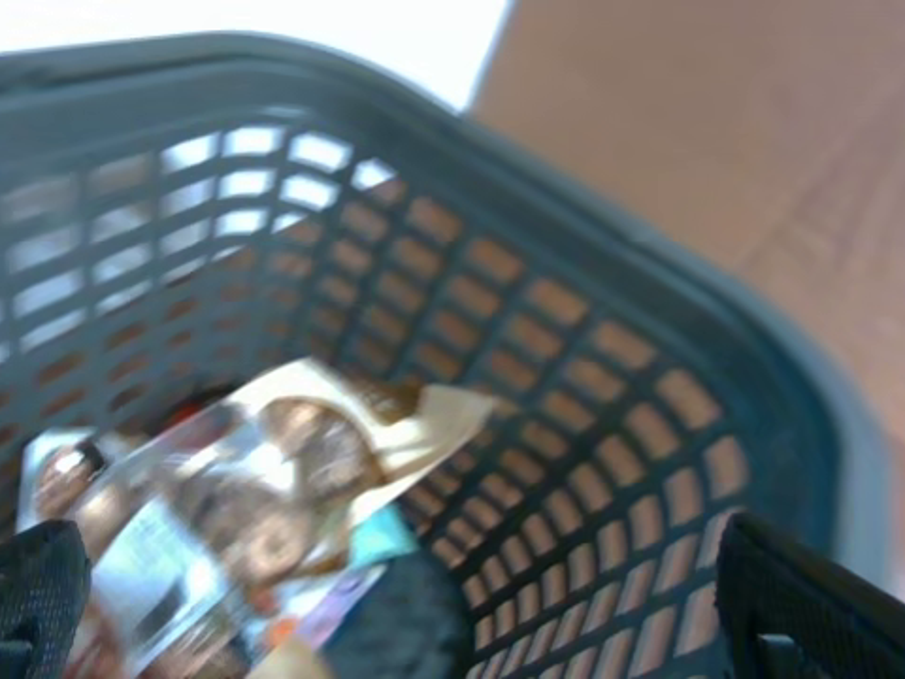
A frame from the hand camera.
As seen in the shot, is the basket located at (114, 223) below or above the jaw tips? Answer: Above.
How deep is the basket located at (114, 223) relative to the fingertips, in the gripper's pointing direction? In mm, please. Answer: 189 millimetres.
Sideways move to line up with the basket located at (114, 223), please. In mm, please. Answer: 113 millimetres left.
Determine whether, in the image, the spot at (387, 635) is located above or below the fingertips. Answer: Below.
